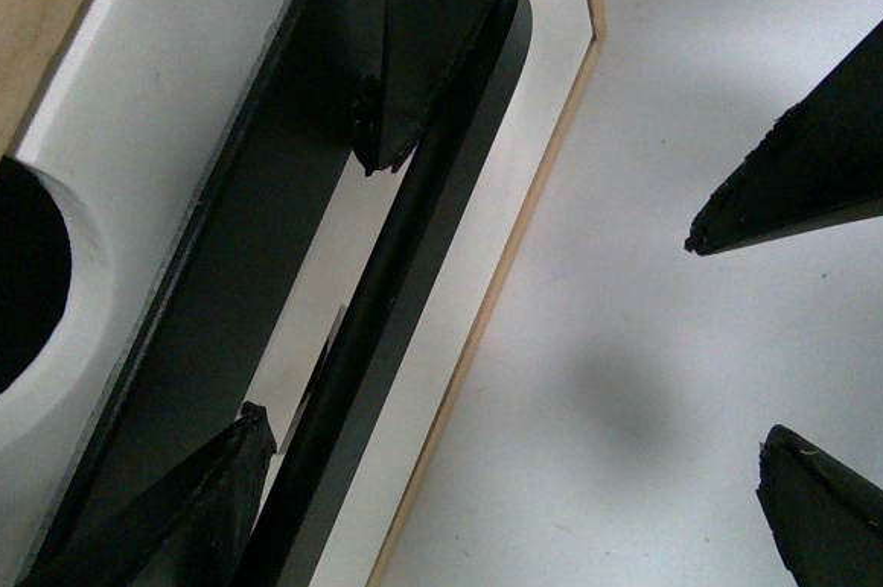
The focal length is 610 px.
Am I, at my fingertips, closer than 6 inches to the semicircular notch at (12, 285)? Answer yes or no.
yes
